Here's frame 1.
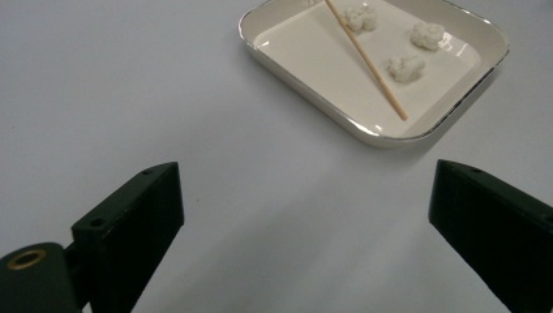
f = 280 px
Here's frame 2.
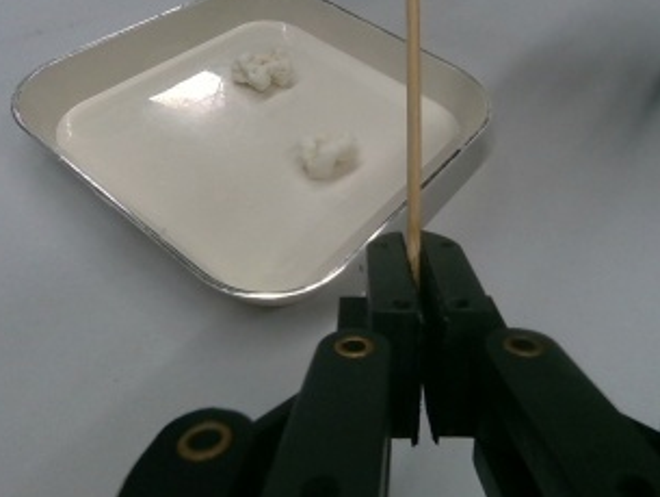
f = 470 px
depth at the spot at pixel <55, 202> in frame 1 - 15 cm.
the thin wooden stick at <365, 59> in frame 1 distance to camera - 20 cm.
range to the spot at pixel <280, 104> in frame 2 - 21 cm.
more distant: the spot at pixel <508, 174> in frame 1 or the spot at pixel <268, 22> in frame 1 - The spot at pixel <268, 22> in frame 1.
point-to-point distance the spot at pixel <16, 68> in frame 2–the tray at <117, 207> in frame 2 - 12 cm.
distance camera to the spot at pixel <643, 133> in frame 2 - 22 cm.
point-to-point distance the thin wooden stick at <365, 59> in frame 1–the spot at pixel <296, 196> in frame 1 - 12 cm.
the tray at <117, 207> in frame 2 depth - 15 cm.
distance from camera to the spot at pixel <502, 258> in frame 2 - 17 cm.
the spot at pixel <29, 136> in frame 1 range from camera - 17 cm.
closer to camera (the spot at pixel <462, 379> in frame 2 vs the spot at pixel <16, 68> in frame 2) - The spot at pixel <462, 379> in frame 2.
